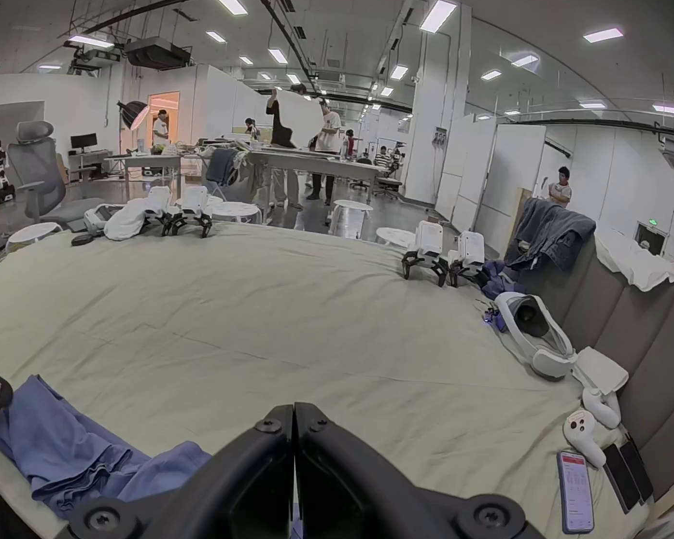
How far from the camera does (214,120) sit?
5.894m

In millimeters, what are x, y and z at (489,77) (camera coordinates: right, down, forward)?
(4167, -5029, 5449)

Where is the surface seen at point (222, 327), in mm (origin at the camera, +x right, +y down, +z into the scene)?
(-218, 112, 487)

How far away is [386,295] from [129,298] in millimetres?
646

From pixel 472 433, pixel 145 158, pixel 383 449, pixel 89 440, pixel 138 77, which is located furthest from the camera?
pixel 138 77

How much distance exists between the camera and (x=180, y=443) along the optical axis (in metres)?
0.255

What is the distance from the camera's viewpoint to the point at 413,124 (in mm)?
5403

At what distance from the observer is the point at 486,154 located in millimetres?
3305

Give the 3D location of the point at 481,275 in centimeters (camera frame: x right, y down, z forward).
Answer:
(51.8, 1.4, 90.6)

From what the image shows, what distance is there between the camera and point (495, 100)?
584.9cm

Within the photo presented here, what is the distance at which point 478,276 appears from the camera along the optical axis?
914 mm

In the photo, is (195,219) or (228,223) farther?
(228,223)

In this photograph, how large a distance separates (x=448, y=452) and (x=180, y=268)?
0.745m

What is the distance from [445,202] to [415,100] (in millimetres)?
2515

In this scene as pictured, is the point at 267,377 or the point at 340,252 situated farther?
the point at 340,252

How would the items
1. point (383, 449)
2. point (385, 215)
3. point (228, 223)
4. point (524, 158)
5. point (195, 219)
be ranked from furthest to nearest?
point (385, 215) → point (524, 158) → point (228, 223) → point (195, 219) → point (383, 449)

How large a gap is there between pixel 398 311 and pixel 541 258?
574mm

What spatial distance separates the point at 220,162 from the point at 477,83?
714.0 cm

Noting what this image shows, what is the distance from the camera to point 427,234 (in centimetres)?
89.5

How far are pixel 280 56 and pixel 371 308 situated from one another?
312.63 inches

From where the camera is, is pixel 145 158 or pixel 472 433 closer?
pixel 472 433

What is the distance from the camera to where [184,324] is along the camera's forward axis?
0.465 metres

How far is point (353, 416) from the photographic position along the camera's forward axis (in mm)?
363
